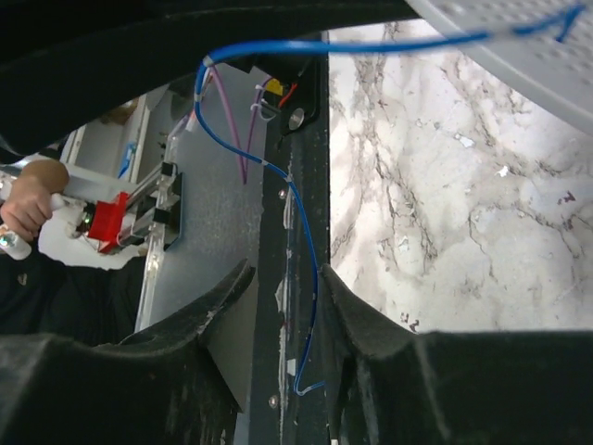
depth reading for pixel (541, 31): 7.2 cm
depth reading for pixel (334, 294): 10.8 cm
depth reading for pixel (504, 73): 6.9 cm
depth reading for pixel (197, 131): 78.0 cm
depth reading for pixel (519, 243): 24.1 cm
